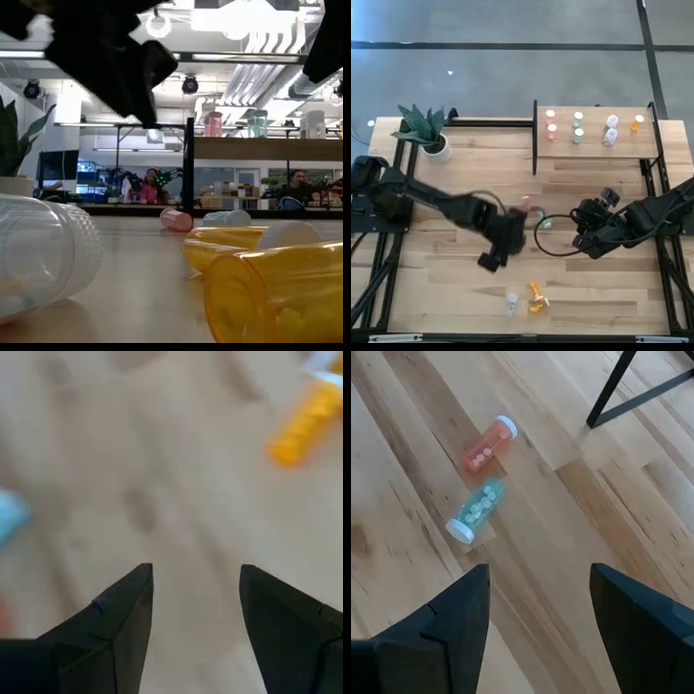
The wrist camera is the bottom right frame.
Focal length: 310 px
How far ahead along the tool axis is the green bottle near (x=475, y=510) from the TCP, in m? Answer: 0.171
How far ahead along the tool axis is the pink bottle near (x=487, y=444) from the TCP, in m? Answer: 0.232
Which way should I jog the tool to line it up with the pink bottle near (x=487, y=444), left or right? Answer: left
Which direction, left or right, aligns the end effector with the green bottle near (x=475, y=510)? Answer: left
